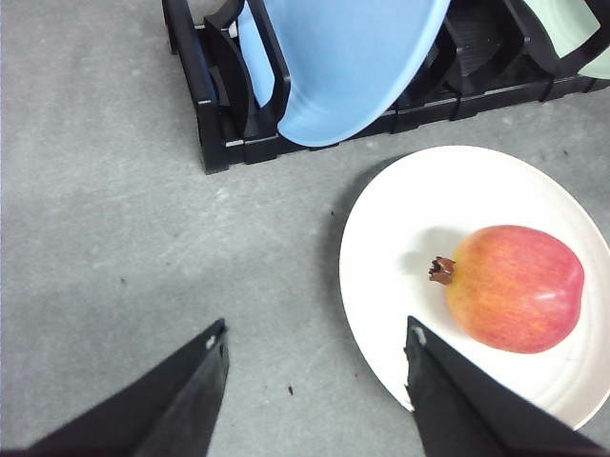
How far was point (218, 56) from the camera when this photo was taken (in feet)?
1.08

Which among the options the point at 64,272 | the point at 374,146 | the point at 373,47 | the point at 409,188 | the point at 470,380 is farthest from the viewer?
the point at 374,146

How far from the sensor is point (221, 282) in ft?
0.94

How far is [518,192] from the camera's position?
0.34 meters

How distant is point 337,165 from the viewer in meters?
0.34

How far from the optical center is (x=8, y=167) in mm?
287

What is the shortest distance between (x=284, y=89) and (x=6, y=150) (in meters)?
0.19

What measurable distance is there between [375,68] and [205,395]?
20.4cm

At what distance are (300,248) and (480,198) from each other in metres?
0.15

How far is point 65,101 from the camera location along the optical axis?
0.31 metres

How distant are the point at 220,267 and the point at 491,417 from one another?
9.18 inches

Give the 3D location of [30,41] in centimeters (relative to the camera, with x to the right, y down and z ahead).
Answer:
(-21.5, -14.0, 32.4)

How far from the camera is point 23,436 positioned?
23.6 centimetres

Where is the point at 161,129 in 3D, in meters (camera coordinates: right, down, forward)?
(-0.114, -0.072, 0.318)

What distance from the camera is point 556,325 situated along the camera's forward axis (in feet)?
0.78

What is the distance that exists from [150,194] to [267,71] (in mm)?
121

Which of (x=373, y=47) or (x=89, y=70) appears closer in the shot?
(x=373, y=47)

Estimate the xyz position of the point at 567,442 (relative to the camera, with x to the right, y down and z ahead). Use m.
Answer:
(0.041, 0.035, 0.070)

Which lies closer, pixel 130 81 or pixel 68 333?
pixel 68 333

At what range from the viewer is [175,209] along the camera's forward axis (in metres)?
0.30

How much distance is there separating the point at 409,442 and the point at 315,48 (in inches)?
10.54

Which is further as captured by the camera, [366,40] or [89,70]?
[89,70]

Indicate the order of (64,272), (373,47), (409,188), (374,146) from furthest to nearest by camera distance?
(374,146)
(409,188)
(64,272)
(373,47)
